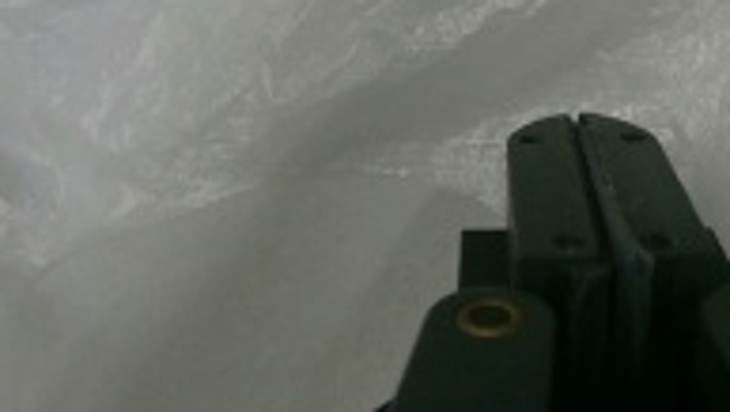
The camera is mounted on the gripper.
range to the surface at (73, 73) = 0.15 metres.
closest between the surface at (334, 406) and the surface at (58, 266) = The surface at (334, 406).
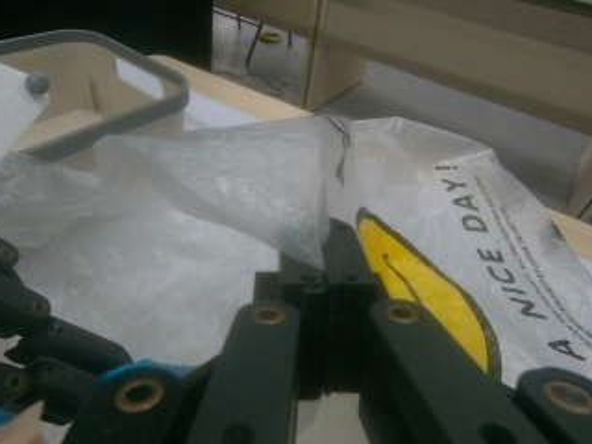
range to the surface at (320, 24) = 1.67 metres.
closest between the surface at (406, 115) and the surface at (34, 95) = The surface at (34, 95).
